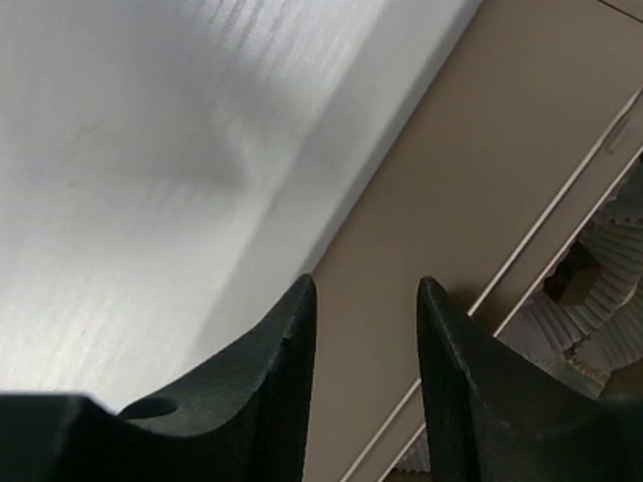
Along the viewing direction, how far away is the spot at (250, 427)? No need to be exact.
It's 7 cm away.

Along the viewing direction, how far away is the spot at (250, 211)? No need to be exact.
It's 16 cm away.

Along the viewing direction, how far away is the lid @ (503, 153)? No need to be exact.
It's 14 cm away.

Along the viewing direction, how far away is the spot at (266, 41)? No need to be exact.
It's 13 cm away.

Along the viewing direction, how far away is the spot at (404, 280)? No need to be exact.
It's 16 cm away.

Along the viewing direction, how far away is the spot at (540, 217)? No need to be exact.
It's 13 cm away.

